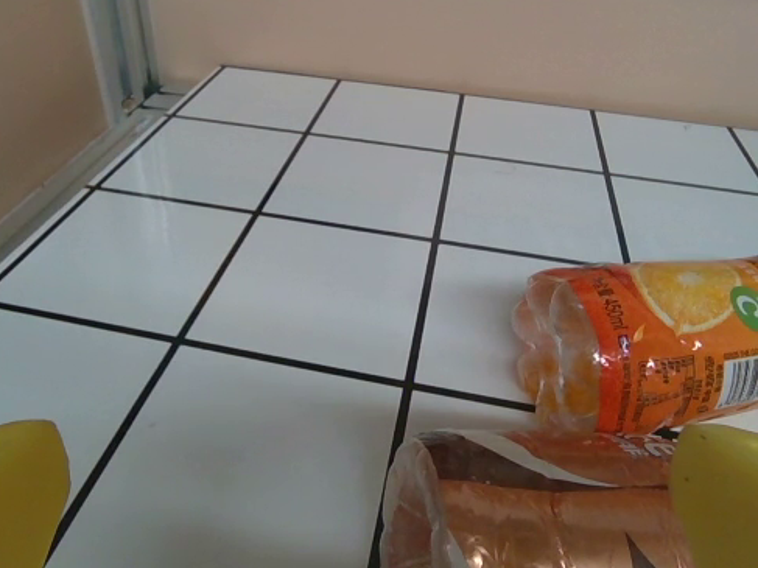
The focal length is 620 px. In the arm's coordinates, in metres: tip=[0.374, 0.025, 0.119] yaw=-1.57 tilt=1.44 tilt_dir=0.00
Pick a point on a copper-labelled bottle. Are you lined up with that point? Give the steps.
Copper-labelled bottle: at (534, 525)
Going straight down, the gripper lands: below the picture
Gap right in the picture: about 0.039 m
Gap up in the picture: about 0.018 m
Picture right, in the arm's axes = (cos(yaw), sin(yaw)) = (cos(-1.57), sin(-1.57)) = (0.001, -1.000)
Picture up, in the arm's axes = (-sin(yaw), cos(yaw)) = (1.000, 0.001)
Move = gap right * picture right + gap up * picture up = 0.039 * (0.001, -1.000) + 0.018 * (1.000, 0.001) = (0.018, -0.039) m
Target = tip + move = (0.374, 0.025) + (0.018, -0.039) = (0.392, -0.014) m
Length of the move = sqrt(0.018^2 + (-0.039)^2) = 0.043 m
Lined up (within 0.02 m)? 0.043 >= 0.02, so no
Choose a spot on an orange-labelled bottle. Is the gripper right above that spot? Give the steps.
Orange-labelled bottle: at (690, 352)
Going straight down, the gripper lands: below the picture
Gap right in the picture: about 0.106 m
Gap up in the picture: about 0.084 m
Picture right, in the arm's axes = (cos(yaw), sin(yaw)) = (cos(-1.57), sin(-1.57)) = (0.001, -1.000)
Picture up, in the arm's axes = (-sin(yaw), cos(yaw)) = (1.000, 0.001)
Move = gap right * picture right + gap up * picture up = 0.106 * (0.001, -1.000) + 0.084 * (1.000, 0.001) = (0.084, -0.106) m
Target = tip + move = (0.374, 0.025) + (0.084, -0.106) = (0.458, -0.081) m
Length of the move = sqrt(0.084^2 + (-0.106)^2) = 0.135 m
Lined up (within 0.02 m)? 0.135 >= 0.02, so no
